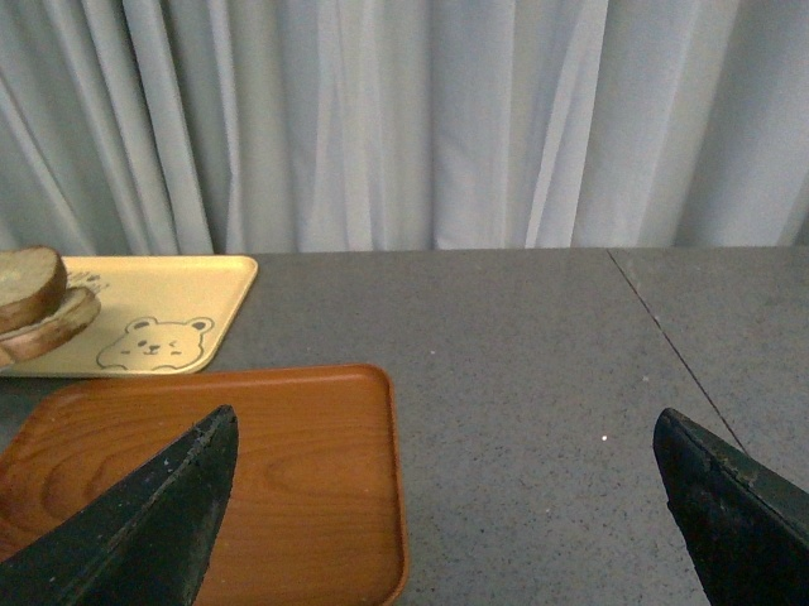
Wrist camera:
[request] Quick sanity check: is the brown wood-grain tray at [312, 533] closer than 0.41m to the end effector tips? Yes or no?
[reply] Yes.
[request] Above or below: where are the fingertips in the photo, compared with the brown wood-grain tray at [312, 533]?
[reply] Above.
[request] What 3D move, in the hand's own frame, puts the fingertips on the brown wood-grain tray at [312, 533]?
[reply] 0.071m to the left; 0.232m down; 0.141m forward.
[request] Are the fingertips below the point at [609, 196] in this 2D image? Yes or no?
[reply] Yes.
